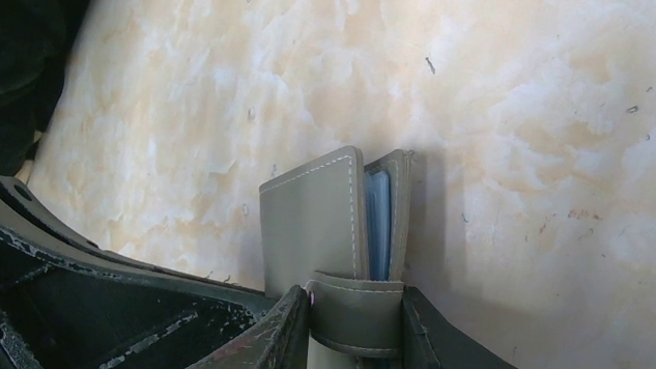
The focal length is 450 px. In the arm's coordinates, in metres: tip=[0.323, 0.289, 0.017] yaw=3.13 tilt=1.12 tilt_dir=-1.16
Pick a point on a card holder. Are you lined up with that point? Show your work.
Card holder: at (312, 199)
Going straight down, the gripper lands at: (360, 295)
Offset right in the image: about -0.016 m
Offset up in the image: about 0.033 m
Image right, in the arm's axes = (cos(yaw), sin(yaw)) = (cos(3.13), sin(3.13)) = (-1.000, 0.012)
Image up, in the arm's axes = (-sin(yaw), cos(yaw)) = (-0.012, -1.000)
Move = offset right * image right + offset up * image up = -0.016 * (-1.000, 0.012) + 0.033 * (-0.012, -1.000) = (0.016, -0.033) m
Target = tip + move = (0.323, 0.289) + (0.016, -0.033) = (0.339, 0.256) m
Length of the move = sqrt(0.016^2 + (-0.033)^2) = 0.037 m
Lined up (within 0.02 m)? 0.037 >= 0.02, so no
